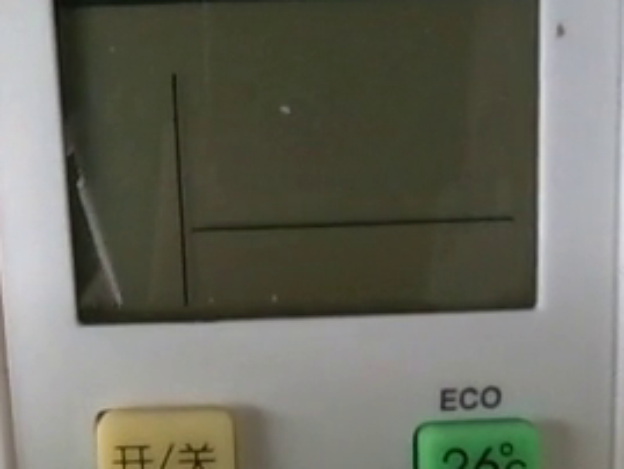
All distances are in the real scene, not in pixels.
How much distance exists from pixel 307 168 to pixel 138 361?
0.068ft

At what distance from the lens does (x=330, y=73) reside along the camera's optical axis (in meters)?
0.07

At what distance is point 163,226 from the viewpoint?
7.2 cm

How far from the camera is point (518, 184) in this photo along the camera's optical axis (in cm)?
7.2

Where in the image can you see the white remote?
(288, 135)

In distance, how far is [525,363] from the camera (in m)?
0.07

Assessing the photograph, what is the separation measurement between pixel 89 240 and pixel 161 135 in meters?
0.01

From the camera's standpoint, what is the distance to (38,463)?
75mm

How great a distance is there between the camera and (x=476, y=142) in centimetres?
7.1

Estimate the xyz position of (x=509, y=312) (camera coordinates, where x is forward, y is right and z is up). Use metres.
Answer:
(0.073, 0.016, -0.006)

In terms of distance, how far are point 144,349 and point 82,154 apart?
0.054 feet

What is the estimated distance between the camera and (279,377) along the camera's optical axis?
0.07 metres

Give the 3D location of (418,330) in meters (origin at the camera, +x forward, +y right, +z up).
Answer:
(0.074, 0.009, -0.008)

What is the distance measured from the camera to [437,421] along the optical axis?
0.07m
